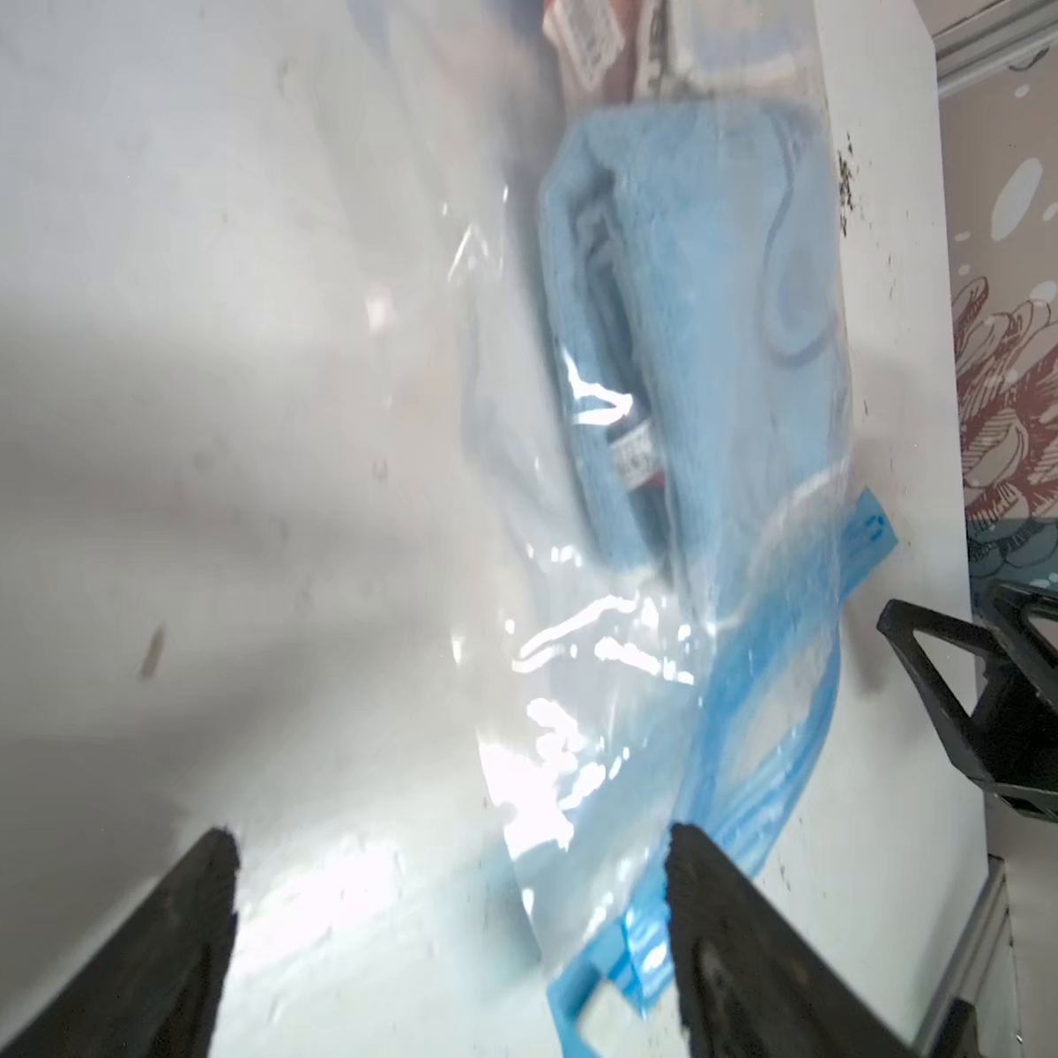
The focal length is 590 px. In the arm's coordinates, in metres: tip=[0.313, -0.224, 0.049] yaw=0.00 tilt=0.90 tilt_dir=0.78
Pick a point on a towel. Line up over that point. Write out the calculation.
Towel: pixel (688, 303)
Where the gripper would land: (337, 798)
Gap right in the picture ≈ 0.079 m
Gap up in the picture ≈ 0.109 m
Picture right, in the arm's axes = (cos(yaw), sin(yaw)) = (cos(0.00), sin(0.00)) = (1.000, 0.000)
Picture up, in the arm's axes = (-sin(yaw), cos(yaw)) = (0.000, 1.000)
Move = gap right · picture right + gap up · picture up = 0.079 · (1.000, 0.000) + 0.109 · (0.000, 1.000) = (0.079, 0.109) m
Target = tip + move = (0.313, -0.224) + (0.079, 0.109) = (0.392, -0.115) m
Distance to move = √(0.079² + 0.109²) = 0.135 m
Lined up before moving (within 0.02 m)? 0.135 ≥ 0.02, so no
